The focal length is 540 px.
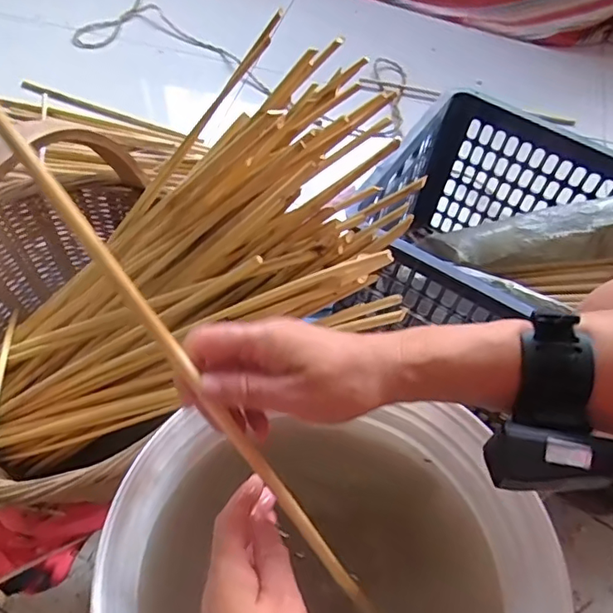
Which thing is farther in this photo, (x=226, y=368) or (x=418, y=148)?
(x=418, y=148)

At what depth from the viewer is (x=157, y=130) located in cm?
112.3

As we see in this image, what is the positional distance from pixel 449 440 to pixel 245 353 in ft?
0.73

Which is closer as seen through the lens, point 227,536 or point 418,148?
point 227,536

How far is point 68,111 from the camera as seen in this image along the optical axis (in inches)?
44.14

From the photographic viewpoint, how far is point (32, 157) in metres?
0.24

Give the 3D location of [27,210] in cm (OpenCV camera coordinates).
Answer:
(-37.9, -13.1, 71.5)

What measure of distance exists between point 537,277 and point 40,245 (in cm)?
70.1

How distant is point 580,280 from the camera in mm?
718

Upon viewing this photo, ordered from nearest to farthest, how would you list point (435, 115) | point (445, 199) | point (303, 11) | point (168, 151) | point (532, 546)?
point (532, 546)
point (435, 115)
point (445, 199)
point (168, 151)
point (303, 11)

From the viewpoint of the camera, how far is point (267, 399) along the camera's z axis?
0.30m

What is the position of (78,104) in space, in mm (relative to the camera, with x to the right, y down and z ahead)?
(-494, -436, 1144)

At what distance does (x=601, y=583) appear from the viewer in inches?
28.16

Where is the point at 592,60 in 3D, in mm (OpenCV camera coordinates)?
(774, -668, 1498)

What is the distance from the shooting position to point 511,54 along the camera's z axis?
146.5 centimetres

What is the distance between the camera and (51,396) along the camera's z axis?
2.022 feet

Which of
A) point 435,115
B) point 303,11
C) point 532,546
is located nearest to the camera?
point 532,546

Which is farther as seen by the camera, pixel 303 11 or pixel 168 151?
pixel 303 11

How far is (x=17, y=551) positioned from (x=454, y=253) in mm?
692

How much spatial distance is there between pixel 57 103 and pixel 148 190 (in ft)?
2.11

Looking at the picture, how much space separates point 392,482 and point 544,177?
0.55m

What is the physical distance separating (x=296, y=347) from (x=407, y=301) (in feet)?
1.33

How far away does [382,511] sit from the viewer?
1.611ft
